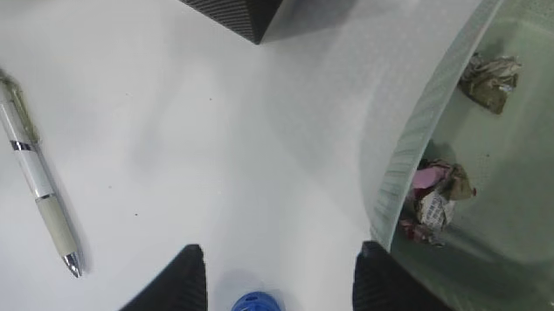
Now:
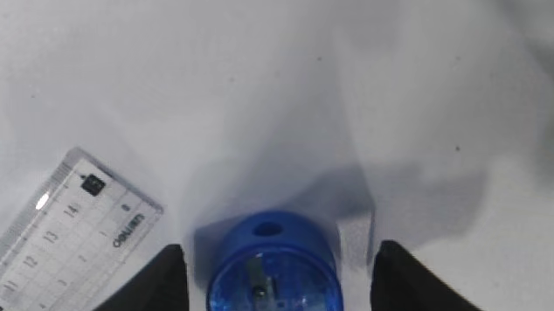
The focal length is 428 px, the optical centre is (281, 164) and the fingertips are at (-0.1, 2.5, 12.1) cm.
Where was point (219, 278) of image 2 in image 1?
out of view
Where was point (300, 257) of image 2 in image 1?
[266, 308]
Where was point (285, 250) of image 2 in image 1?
[259, 304]
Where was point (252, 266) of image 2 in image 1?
out of view
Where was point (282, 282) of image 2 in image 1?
out of view
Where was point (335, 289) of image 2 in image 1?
out of view
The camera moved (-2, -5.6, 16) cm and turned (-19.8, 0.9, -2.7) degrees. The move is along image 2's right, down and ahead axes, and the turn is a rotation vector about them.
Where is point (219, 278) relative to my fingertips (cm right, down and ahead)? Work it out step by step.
Match in image 1: out of view, so can't triangulate
Depth by eye ≈ 11.2 cm
Right of the camera = (x - centre x) * depth / focal length = (219 - 281) * 11.2 / 428 = -1.6 cm
Down from the camera = (y - centre y) * depth / focal length = (278 - 164) * 11.2 / 428 = 3.0 cm
From the fingertips = (right, down, depth) - fingertips = (-1.6, 3.0, 11.2) - (-0.1, 2.5, 12.1) = (-1.5, 0.5, -0.9) cm
Between the fingers? yes
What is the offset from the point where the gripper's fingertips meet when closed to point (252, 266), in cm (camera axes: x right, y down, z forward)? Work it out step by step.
Match in image 1: out of view, so can't triangulate
Depth by eye ≈ 10.9 cm
Right of the camera = (x - centre x) * depth / focal length = (252 - 281) * 10.9 / 428 = -0.7 cm
Down from the camera = (y - centre y) * depth / focal length = (266 - 164) * 10.9 / 428 = 2.6 cm
From the fingertips = (right, down, depth) - fingertips = (-0.7, 2.6, 10.9) - (-0.1, 2.5, 12.1) = (-0.6, 0.1, -1.2) cm
Between the fingers? yes
